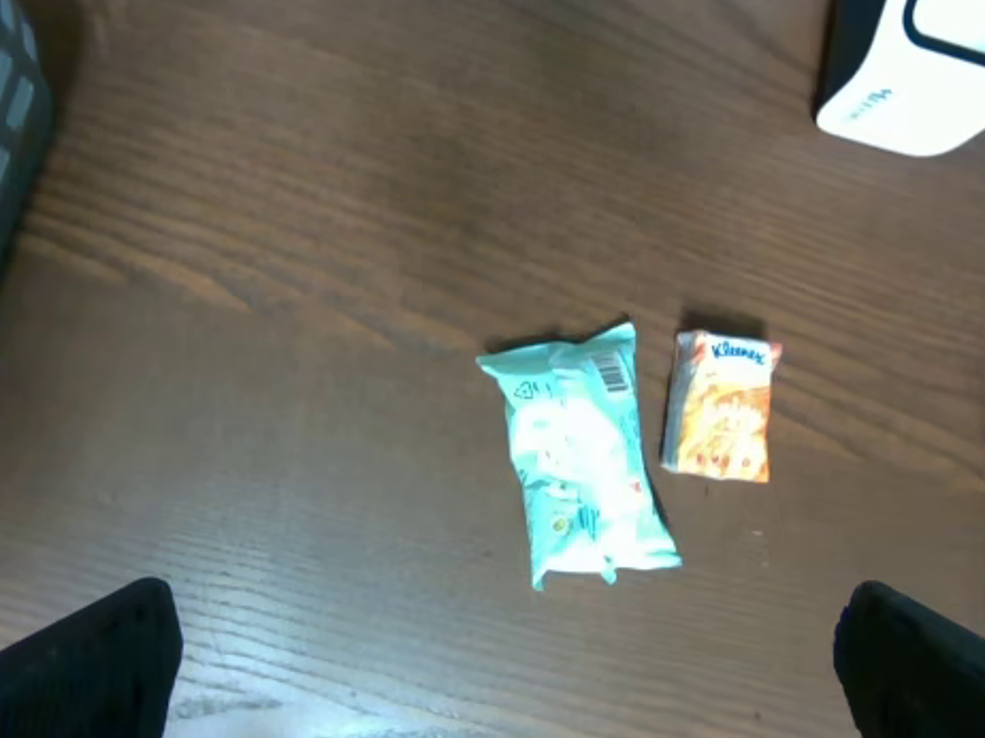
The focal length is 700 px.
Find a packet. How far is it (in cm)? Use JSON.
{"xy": [715, 446], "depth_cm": 34.8}
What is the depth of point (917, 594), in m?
0.400
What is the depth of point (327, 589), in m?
0.343
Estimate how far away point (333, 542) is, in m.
0.345
